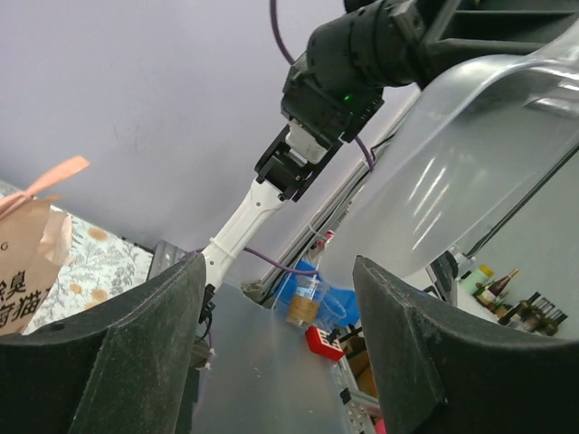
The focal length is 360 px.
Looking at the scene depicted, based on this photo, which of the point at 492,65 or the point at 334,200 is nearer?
the point at 492,65

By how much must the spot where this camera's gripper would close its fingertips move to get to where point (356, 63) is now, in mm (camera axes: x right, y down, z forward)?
(54, -128, 98)

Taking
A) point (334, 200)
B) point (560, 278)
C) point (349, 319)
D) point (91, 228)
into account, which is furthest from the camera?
point (560, 278)

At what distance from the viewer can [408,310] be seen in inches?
3.47

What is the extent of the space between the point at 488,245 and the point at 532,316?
73.9cm

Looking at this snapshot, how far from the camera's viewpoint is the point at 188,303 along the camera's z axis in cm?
12.5

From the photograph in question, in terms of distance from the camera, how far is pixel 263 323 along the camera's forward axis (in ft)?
2.86

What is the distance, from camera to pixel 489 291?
93.35 inches

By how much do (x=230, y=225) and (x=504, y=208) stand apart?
2892 mm

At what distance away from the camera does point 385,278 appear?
11.4 centimetres

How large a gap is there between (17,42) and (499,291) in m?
2.72

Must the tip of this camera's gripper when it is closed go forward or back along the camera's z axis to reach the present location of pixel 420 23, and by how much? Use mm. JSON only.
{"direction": "forward", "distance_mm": 31}

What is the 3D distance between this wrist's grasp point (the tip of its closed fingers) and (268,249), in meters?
0.77

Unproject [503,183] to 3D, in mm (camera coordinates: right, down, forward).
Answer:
(91, -15, 144)

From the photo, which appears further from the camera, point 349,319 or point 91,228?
point 349,319

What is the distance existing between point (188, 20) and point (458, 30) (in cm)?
61.5

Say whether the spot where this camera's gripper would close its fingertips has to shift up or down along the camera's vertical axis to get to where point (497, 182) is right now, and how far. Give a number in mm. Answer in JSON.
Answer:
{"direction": "up", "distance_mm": 34}

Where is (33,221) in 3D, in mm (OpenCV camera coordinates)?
(-215, 1, 303)

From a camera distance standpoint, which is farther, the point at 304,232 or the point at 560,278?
the point at 560,278

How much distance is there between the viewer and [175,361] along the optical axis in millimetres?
111

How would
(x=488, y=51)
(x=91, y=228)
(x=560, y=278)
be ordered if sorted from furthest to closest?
(x=560, y=278) → (x=91, y=228) → (x=488, y=51)

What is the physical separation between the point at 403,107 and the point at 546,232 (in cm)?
228.3

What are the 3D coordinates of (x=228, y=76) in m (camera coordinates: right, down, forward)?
(-0.110, -0.292, 0.718)

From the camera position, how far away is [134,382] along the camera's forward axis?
3.21 inches

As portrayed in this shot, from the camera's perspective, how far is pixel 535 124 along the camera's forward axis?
135 millimetres

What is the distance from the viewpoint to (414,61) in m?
0.19

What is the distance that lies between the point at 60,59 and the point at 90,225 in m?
0.33
